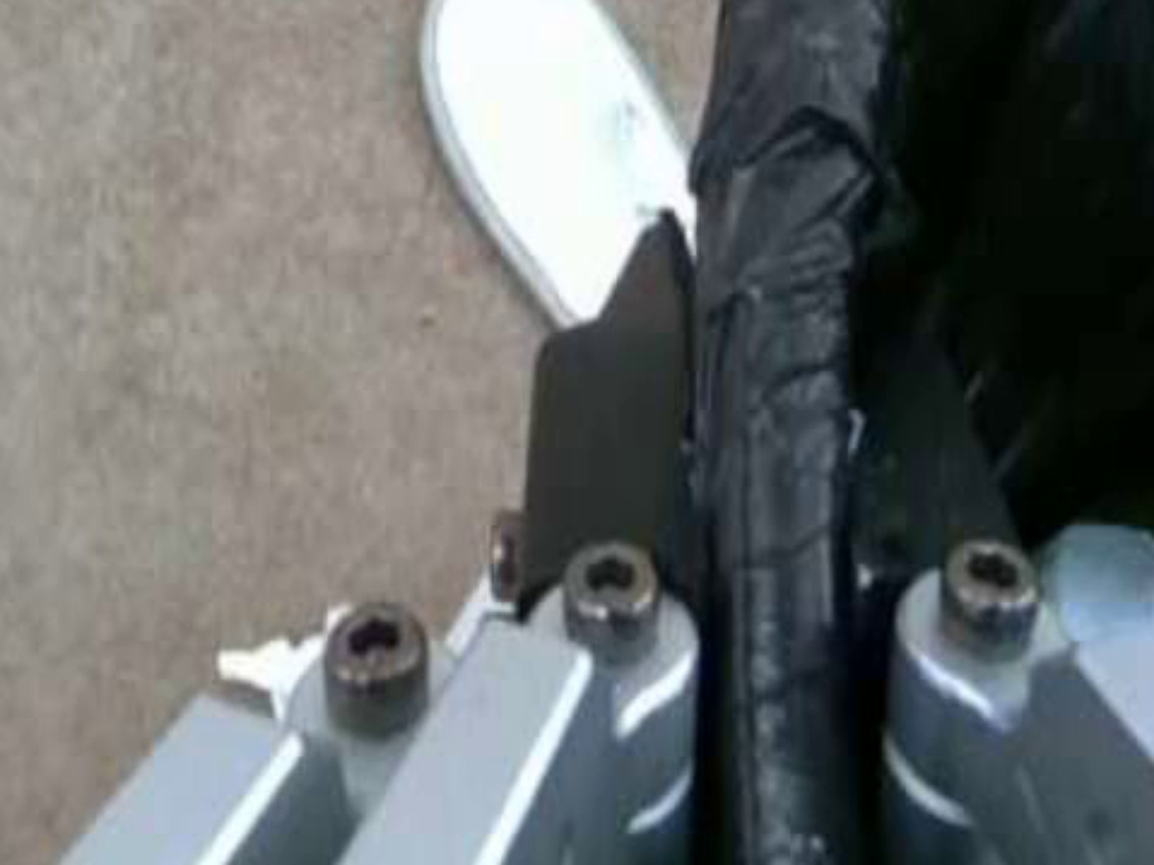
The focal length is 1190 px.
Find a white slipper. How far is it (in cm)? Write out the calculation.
Location: (557, 136)
Opposite edges: (457, 186), (636, 58)
Size in pixels = sqrt((636 - 457)^2 + (186 - 58)^2) = 220 px
Real size ≈ 10.3 cm
Depth = focal length * real size / size in pixels = 1190 * 10.3 / 220 = 55.7 cm
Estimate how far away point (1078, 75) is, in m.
0.150
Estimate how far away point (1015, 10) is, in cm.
14.1
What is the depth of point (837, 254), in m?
0.108
